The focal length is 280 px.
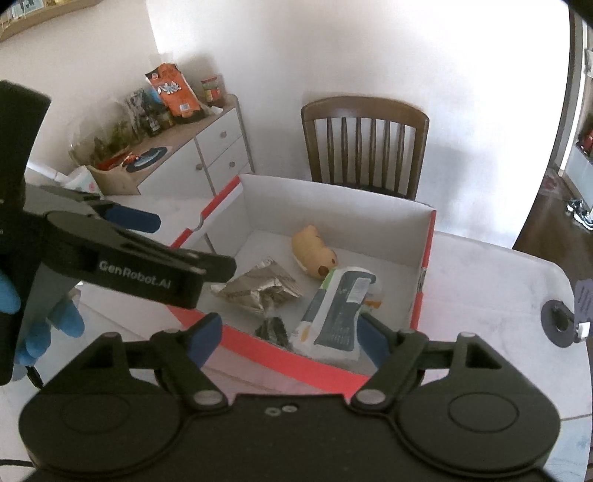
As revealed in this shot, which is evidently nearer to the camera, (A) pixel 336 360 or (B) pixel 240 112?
(A) pixel 336 360

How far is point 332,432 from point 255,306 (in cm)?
24.3

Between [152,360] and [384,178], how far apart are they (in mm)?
935

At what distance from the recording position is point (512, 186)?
0.741 meters

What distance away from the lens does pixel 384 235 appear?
31.8 centimetres

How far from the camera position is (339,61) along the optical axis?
67.9 centimetres

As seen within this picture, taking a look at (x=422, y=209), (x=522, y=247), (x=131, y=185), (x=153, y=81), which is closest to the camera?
(x=422, y=209)

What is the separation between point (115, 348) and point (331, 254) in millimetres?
273

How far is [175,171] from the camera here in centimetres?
67.4

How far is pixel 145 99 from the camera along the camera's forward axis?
2.508 ft

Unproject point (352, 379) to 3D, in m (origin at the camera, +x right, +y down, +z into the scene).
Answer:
(0.041, 0.090, 0.176)

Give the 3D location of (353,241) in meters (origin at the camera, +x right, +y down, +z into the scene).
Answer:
(0.075, -0.013, 0.344)

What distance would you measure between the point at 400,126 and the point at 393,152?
0.101 meters

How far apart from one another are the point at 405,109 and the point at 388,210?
0.595 metres

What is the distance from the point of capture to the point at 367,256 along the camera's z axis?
351 mm

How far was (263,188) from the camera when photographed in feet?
1.128

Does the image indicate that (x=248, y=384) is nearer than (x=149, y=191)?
Yes

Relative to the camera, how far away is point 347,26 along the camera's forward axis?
0.586 meters

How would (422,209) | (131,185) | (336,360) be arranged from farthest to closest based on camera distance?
(131,185) > (422,209) > (336,360)

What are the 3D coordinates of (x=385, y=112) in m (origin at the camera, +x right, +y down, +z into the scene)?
(0.278, -0.426, 0.731)

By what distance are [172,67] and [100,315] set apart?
0.695 m

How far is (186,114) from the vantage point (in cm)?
76.4

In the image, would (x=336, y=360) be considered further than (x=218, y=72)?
No
